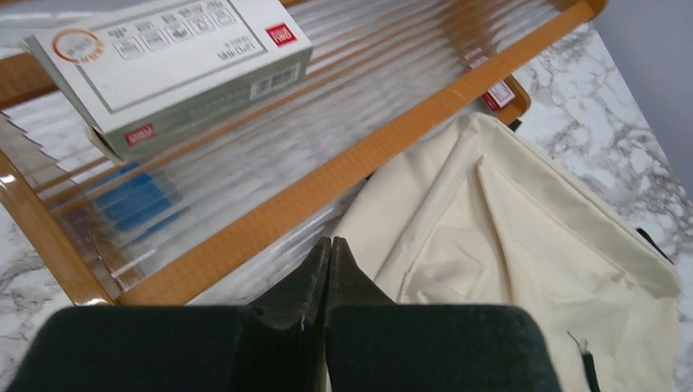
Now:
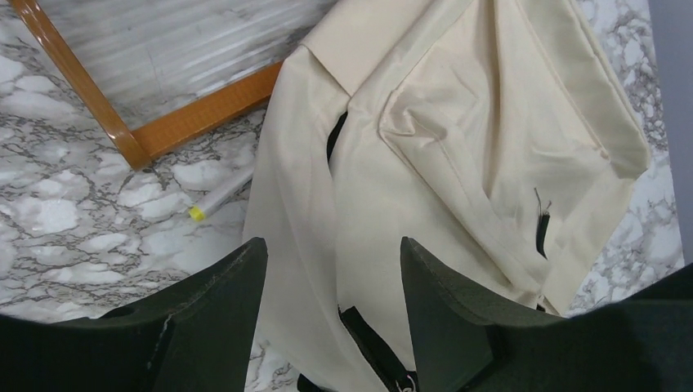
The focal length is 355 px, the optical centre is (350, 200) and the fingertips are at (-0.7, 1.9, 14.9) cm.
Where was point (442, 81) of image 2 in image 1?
[448, 256]
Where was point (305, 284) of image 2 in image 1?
out of view
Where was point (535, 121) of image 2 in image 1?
[546, 273]
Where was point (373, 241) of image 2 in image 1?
out of view
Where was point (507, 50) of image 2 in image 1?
[501, 217]
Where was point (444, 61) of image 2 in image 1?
[447, 238]
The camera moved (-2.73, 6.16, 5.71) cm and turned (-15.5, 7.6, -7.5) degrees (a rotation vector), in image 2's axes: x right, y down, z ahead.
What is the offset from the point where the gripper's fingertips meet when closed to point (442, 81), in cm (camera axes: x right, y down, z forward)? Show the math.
In image 1: (448, 256)
Lens distortion: small
Corrected for the turn = (448, 256) rotated by (15.5, -7.6, 7.5) degrees = (396, 168)
Shift in y = 168 - 81 = 87 px
Pixels from centre = 168 - 200 = -32 px
Depth = (focal length × move down - pixels from centre × move ahead) / shift = (355 × 6.16 - (-32) × 5.71) / 87 = (2186.8 - (-182.72)) / 87 = 2369.52 / 87 = 27.2 cm
Right of the camera = (x - centre x) × depth / focal length = (442 - 350) × 27.2 / 355 = 7.0 cm
Down from the camera = (y - centre y) × depth / focal length = (81 - 200) × 27.2 / 355 = -9.1 cm
From the fingertips = (right, down, depth) - fingertips = (7.0, -9.1, 27.2) - (-0.7, 1.9, 14.9) = (7.7, -11.0, 12.3) cm
Would closing now pinch that exact spot? no
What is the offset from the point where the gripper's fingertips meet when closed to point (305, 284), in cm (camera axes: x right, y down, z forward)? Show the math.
In image 1: out of view, so can't triangulate
Estimated depth ≈ 21.5 cm
Right of the camera = (x - centre x) × depth / focal length = (305 - 350) × 21.5 / 355 = -2.7 cm
Down from the camera = (y - centre y) × depth / focal length = (284 - 200) × 21.5 / 355 = 5.1 cm
From the fingertips = (right, down, depth) - fingertips = (-2.7, 5.1, 21.5) - (-0.7, 1.9, 14.9) = (-2.0, 3.2, 6.6) cm
Would closing now pinch that exact spot? no
